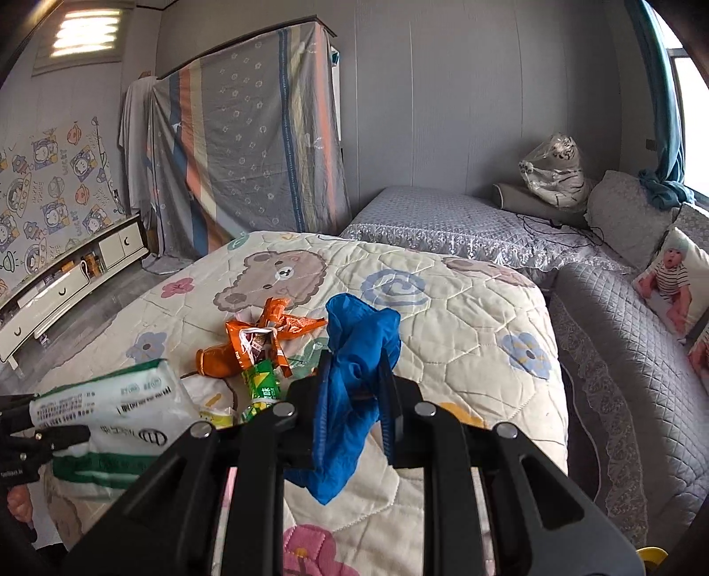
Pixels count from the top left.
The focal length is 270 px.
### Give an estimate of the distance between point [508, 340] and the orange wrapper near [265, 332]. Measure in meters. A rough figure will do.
0.30 m.

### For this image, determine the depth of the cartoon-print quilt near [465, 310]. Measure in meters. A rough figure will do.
0.37 m.

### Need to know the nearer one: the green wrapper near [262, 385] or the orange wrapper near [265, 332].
The green wrapper.

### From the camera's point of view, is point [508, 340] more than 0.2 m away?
Yes.

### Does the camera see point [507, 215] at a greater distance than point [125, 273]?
No.

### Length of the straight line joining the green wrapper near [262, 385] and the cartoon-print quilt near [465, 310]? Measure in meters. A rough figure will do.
0.29 m.

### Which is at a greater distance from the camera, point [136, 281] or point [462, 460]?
Point [136, 281].

